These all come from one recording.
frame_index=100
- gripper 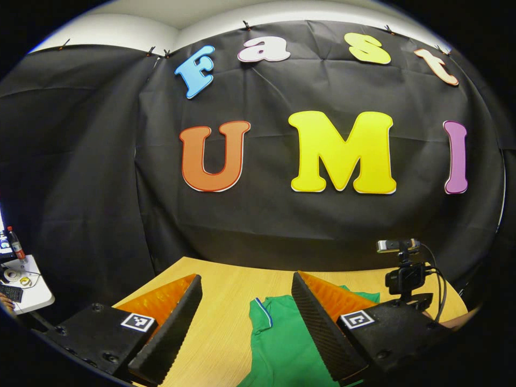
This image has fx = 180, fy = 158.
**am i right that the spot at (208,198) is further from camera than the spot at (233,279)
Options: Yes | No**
Yes

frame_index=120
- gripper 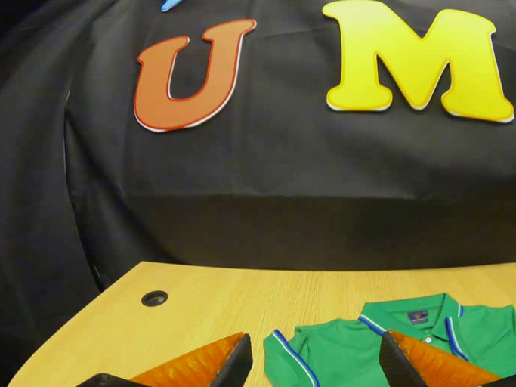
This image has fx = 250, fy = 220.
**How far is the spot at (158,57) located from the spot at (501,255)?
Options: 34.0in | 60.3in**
34.0in

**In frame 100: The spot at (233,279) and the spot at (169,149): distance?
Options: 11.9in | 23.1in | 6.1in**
23.1in

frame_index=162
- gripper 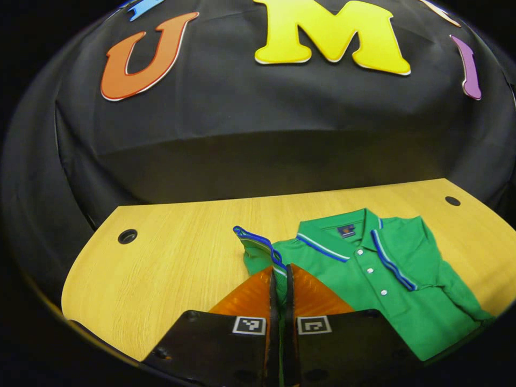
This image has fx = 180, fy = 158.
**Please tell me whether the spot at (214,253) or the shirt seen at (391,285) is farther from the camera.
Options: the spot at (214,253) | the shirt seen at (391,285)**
the spot at (214,253)

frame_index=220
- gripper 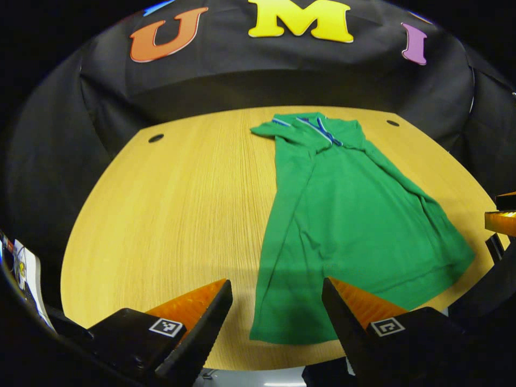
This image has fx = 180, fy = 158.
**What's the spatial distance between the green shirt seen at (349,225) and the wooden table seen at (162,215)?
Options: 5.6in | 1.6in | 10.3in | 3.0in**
10.3in

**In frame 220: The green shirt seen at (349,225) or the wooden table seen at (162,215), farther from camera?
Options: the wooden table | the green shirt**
the wooden table

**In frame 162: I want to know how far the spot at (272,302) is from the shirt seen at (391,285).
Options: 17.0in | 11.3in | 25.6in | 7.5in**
7.5in

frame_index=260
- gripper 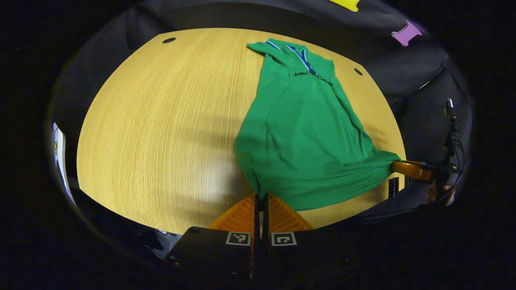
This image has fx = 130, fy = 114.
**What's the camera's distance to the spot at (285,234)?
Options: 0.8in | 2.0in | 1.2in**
2.0in

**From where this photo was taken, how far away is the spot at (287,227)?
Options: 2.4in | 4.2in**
2.4in

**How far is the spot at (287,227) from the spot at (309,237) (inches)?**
0.7in.

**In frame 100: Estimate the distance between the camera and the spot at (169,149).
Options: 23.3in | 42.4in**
23.3in

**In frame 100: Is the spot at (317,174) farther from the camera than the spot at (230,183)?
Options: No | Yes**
No

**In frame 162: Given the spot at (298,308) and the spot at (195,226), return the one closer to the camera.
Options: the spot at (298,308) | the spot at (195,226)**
the spot at (298,308)

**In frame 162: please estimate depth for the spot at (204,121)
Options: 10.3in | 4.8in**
10.3in

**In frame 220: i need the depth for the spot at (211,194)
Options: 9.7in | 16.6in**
9.7in

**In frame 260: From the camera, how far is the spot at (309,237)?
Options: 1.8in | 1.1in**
1.8in

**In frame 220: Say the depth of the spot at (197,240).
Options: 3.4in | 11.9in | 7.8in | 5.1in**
7.8in

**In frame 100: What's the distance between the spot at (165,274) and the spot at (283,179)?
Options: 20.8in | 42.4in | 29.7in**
20.8in

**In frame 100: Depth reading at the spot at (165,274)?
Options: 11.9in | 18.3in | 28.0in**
18.3in

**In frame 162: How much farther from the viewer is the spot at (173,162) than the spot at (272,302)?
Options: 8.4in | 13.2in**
8.4in

